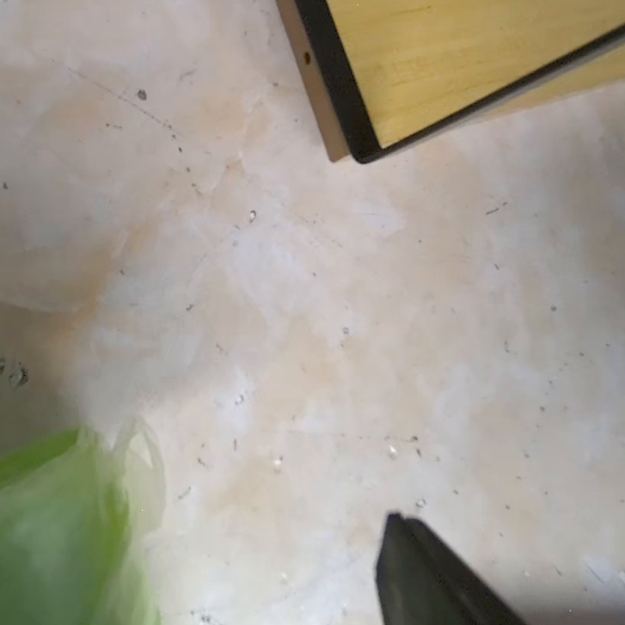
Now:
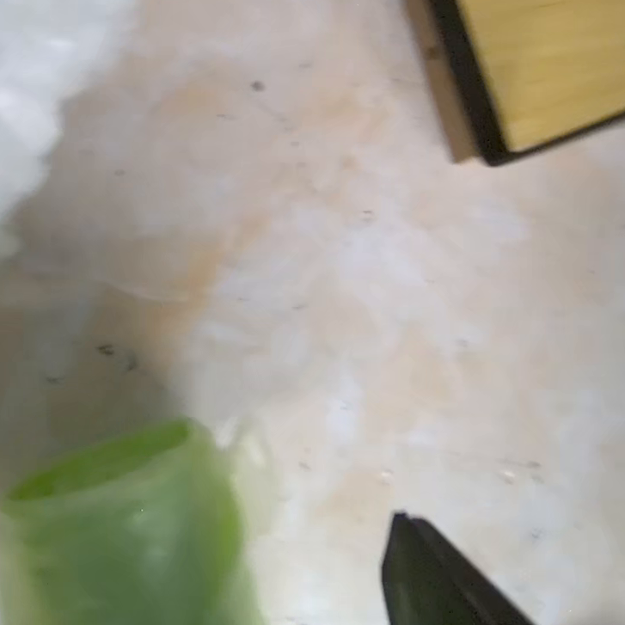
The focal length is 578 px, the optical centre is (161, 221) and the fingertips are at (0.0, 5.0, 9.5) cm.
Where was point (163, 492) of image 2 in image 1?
[47, 500]
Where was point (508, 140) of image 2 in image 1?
[379, 137]
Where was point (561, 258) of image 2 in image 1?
[432, 245]
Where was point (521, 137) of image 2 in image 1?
[389, 134]
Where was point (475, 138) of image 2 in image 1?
[346, 137]
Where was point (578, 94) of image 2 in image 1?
[439, 92]
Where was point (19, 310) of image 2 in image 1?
out of view
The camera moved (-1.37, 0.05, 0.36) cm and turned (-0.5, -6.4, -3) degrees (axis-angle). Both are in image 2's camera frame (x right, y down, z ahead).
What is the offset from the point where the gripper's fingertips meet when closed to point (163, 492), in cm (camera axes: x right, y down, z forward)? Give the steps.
Same point in image 1: (47, 500)
Lens distortion: small
Corrected for the turn = (47, 500) rotated by (0.5, 6.4, 3) degrees = (99, 485)
Shift in x = 99 − 163 = -64 px
Pixels from centre = 99 − 161 = -62 px
Depth = (focal length × move right − pixels from centre × move ahead) ÷ shift = (578 × (-1.37) − (-62) × 0.36) ÷ (-64) = (-791.86 − (-22.32)) ÷ (-64) = -769.54 ÷ (-64) = 12.0 cm
Right of the camera ≈ 0.0 cm
Down from the camera ≈ 5.3 cm
From the fingertips = (right, down, depth) − fingertips = (0.0, 5.3, 12.0) − (0.0, 5.0, 9.5) = (0.0, 0.3, 2.5) cm
If I closed now, would that point be between the fingertips? no
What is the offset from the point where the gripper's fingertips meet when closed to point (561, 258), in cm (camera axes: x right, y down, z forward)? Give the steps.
Same point in image 1: (432, 245)
Lens distortion: small
Corrected for the turn = (432, 245) rotated by (0.5, 6.4, 3) degrees = (514, 258)
Shift in x = 514 − 561 = -47 px
Pixels from centre = 514 − 161 = 353 px
Depth = (focal length × move right − pixels from centre × move ahead) ÷ shift = (578 × (-1.37) − 353 × 0.36) ÷ (-47) = (-791.86 − 127.08) ÷ (-47) = -918.94 ÷ (-47) = 19.6 cm
Right of the camera = (x − centre x) × depth ÷ focal length = (561 − 161) × 19.6 ÷ 578 = 13.6 cm
Down from the camera = (y − centre y) × depth ÷ focal length = (258 − 221) × 19.6 ÷ 578 = 1.3 cm
From the fingertips = (right, down, depth) − fingertips = (13.6, 1.3, 19.6) − (0.0, 5.0, 9.5) = (13.6, -3.7, 10.1) cm
If I closed now, would that point be between the fingertips? no
